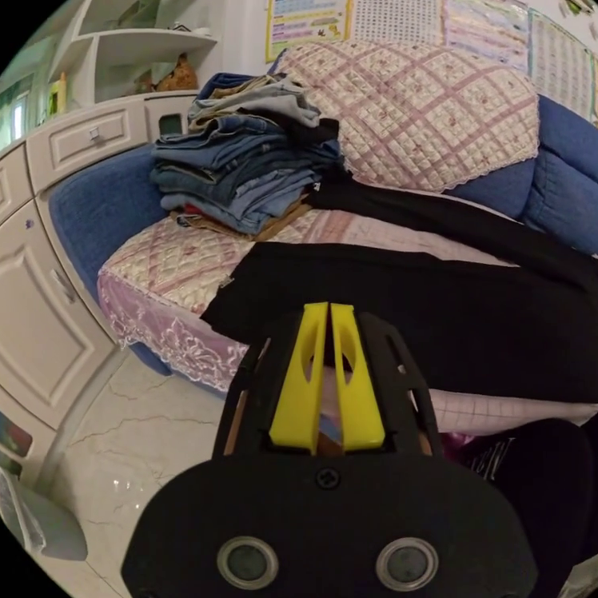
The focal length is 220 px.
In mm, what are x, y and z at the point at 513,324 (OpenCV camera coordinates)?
(397, 46, 293)

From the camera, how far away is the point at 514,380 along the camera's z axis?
22.6cm

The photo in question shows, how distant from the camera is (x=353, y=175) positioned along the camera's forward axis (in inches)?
33.96

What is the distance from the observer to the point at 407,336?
1.011ft

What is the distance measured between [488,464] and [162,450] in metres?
1.286

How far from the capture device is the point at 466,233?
1.711 ft

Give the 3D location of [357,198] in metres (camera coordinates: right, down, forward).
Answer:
(0.193, -0.347, 0.710)

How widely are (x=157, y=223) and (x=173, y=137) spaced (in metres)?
0.303

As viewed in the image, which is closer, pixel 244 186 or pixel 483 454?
pixel 483 454

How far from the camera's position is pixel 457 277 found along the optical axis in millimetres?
395

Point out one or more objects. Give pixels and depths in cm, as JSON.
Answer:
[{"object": "quilted pink sofa cover", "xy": [169, 259], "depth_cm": 53.5}, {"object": "black pants", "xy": [464, 315], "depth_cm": 32.4}]

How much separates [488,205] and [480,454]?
38.55 inches

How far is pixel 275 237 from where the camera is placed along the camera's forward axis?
1.952 ft

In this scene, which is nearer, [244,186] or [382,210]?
[244,186]

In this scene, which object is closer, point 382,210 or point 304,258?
point 304,258

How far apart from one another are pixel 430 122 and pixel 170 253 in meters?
1.038

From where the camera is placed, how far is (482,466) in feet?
0.737

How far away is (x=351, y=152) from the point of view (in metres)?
0.823
